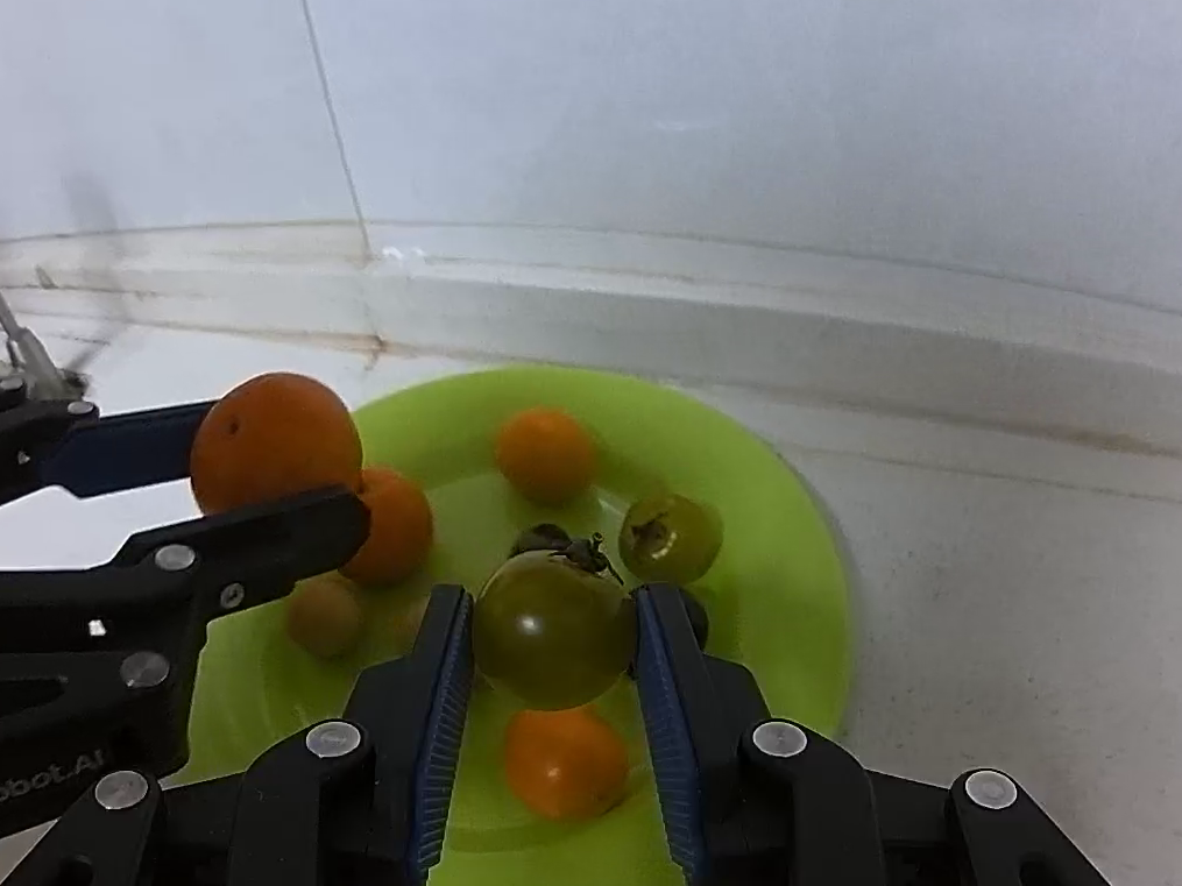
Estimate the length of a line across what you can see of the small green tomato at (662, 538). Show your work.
Actual size ~ 3.2 cm
Opposite edges: (617, 535), (722, 542)
Apparent size = sqrt((722 - 617)**2 + (542 - 535)**2) = 105 px
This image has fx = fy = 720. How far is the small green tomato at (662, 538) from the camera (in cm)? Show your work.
Depth = focal length * actual size / apparent size = 720 * 3.2 / 105 = 21.9 cm
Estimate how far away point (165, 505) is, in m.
0.285
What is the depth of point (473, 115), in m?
0.267
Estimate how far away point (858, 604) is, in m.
0.213
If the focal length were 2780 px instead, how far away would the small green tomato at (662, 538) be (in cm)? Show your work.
Depth = focal length * actual size / apparent size = 2780 * 3.2 / 105 = 84.7 cm
